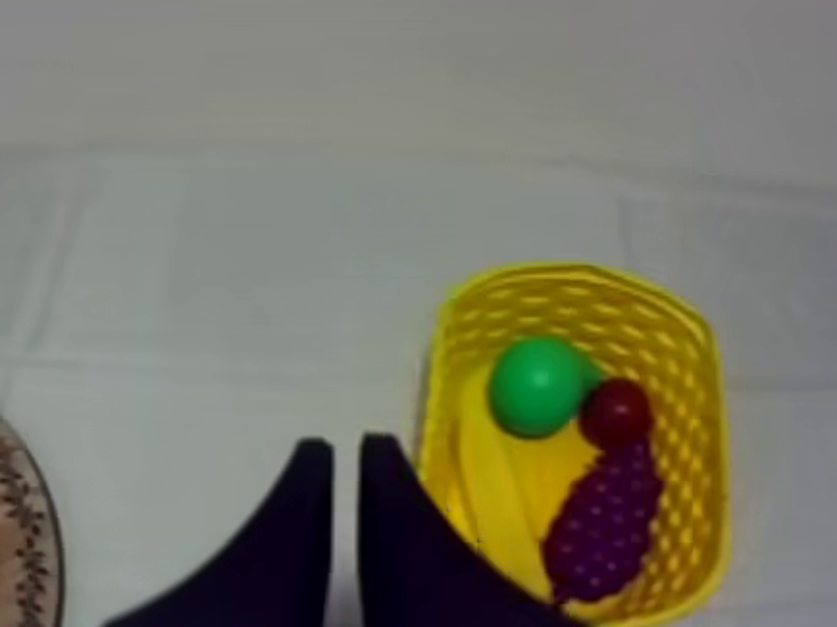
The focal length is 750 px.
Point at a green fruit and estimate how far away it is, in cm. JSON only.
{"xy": [539, 385], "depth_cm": 44.6}
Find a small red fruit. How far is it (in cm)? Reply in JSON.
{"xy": [616, 414], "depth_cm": 45.0}
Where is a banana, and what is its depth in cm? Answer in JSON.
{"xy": [501, 493], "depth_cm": 44.5}
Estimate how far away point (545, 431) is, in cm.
45.9
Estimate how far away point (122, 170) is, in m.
0.589
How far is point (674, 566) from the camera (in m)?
0.386
